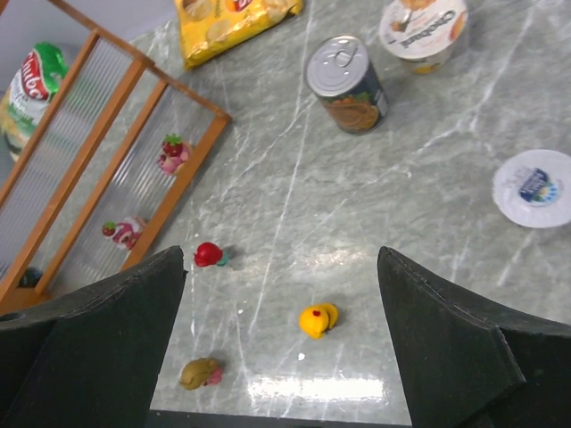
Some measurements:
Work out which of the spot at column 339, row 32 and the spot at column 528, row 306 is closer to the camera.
the spot at column 528, row 306
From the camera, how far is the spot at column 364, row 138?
about 46.3cm
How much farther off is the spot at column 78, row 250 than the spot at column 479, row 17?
about 23.9cm
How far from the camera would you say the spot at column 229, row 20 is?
about 57.5cm
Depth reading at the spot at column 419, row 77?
about 44.8cm
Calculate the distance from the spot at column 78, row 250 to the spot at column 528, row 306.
about 72.6cm
